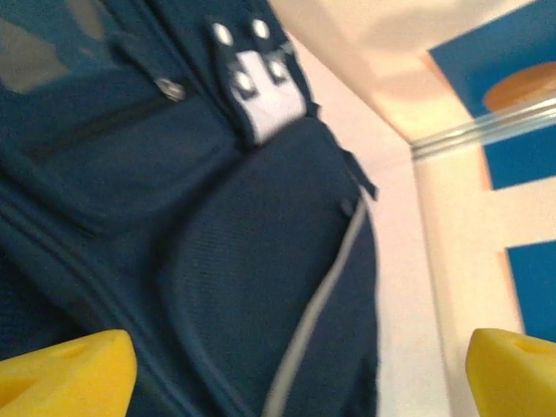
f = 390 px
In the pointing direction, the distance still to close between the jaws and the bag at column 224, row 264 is 101 millimetres.
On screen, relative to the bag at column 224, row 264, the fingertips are lower.
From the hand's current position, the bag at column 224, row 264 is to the left.
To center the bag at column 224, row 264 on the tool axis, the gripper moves 39 millimetres to the left and 45 millimetres down.
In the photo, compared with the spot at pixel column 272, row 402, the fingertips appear higher.
